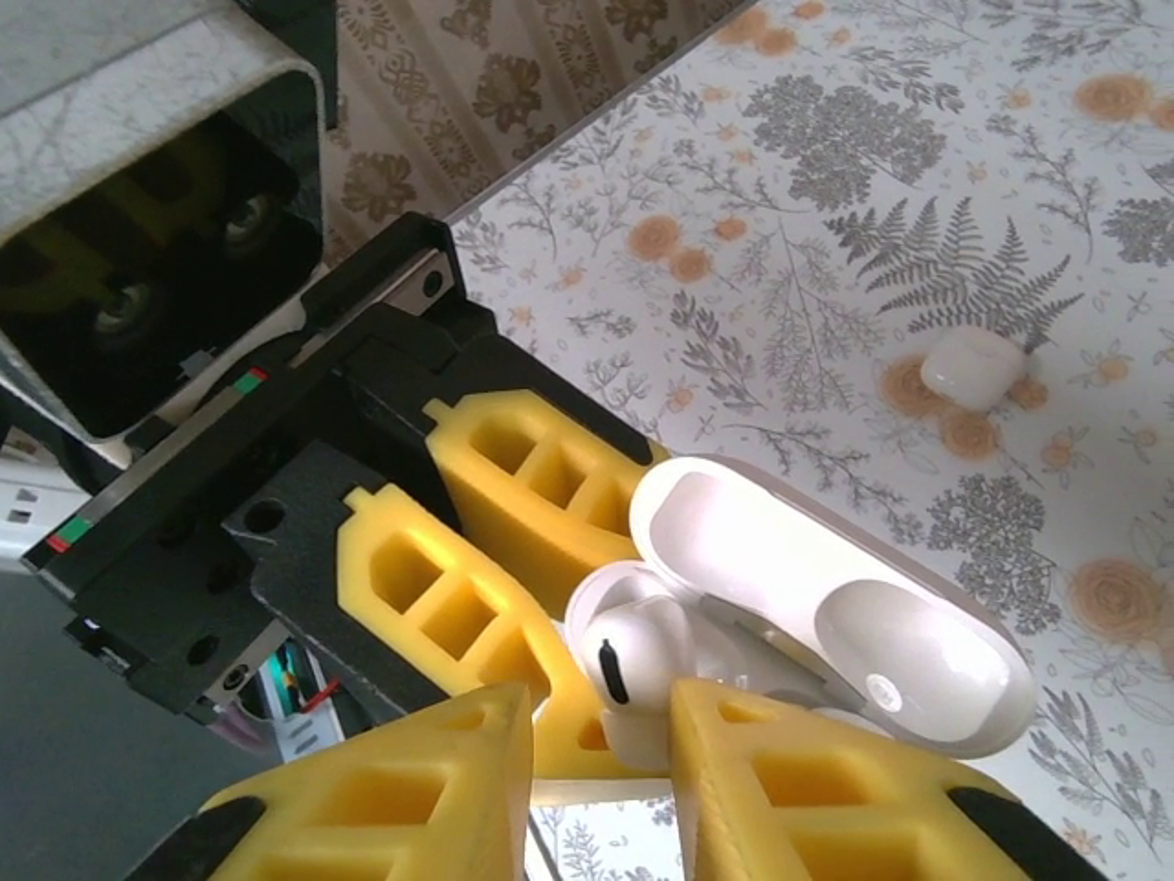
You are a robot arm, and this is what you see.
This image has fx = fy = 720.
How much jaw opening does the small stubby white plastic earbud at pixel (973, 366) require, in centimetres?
4.4 cm

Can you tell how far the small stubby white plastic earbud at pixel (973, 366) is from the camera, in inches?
15.4 in

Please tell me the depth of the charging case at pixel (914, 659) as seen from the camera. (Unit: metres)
0.097 m

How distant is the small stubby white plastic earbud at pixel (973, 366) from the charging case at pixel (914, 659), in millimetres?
345 mm

